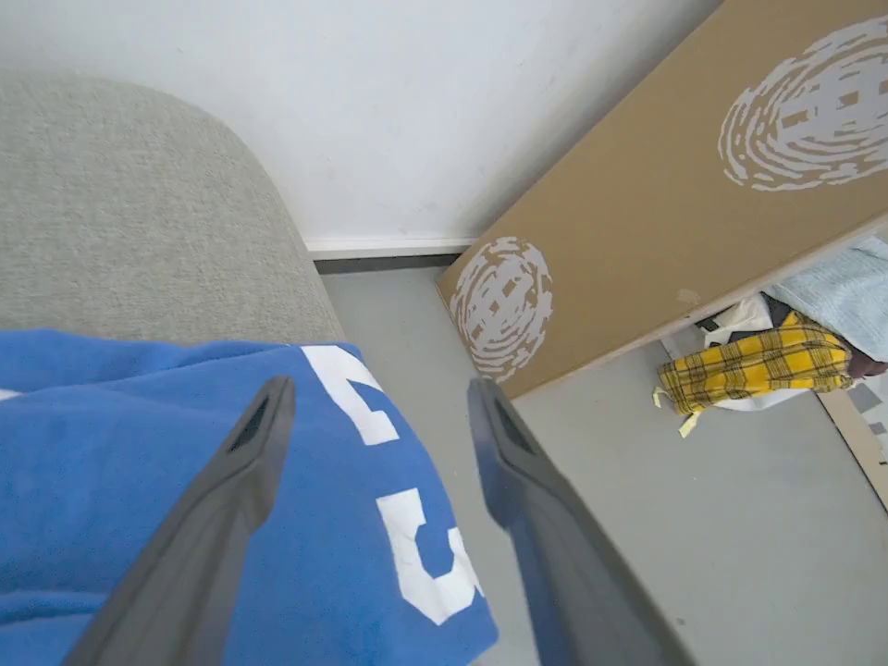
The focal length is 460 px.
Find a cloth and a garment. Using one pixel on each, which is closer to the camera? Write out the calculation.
Cloth: pixel (857, 292), depth ≈ 63.3 cm
Garment: pixel (792, 357), depth ≈ 70.3 cm
Depths: 63.3 < 70.3
Closer to the camera: cloth
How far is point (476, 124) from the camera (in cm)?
52.4
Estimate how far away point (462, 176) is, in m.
0.612
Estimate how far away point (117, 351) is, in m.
0.184
